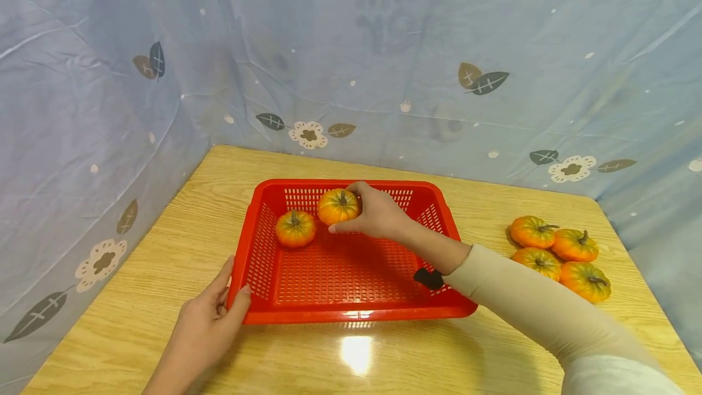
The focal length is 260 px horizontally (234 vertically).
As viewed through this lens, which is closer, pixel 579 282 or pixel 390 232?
pixel 390 232

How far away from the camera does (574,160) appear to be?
584 mm

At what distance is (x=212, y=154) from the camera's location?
0.649 metres

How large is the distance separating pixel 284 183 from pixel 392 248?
25.5 cm

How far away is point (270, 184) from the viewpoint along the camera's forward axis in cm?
46.5

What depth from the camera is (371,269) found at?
1.586ft

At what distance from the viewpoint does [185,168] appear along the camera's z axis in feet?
1.853

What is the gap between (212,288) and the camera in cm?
32.3

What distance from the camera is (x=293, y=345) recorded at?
15.57 inches

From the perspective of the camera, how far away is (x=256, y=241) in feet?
1.361

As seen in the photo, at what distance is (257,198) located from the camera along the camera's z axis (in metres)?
0.442

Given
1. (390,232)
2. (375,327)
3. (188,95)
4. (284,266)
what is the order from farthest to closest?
1. (188,95)
2. (284,266)
3. (375,327)
4. (390,232)

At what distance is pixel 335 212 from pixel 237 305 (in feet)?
0.645

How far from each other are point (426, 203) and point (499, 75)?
0.917ft

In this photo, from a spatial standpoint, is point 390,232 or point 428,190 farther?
point 428,190

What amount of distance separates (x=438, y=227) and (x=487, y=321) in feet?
0.648

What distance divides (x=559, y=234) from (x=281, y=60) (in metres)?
0.664

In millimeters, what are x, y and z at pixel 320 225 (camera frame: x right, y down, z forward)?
(-63, 65, 548)

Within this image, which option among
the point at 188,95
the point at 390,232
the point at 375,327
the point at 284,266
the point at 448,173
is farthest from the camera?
the point at 448,173

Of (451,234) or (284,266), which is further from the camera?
(284,266)

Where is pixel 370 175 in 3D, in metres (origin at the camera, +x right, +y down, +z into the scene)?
(0.050, -0.063, 0.632)

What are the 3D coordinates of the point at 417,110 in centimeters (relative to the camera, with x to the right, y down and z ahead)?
(13.9, -19.9, 52.3)

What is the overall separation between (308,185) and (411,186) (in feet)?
0.650
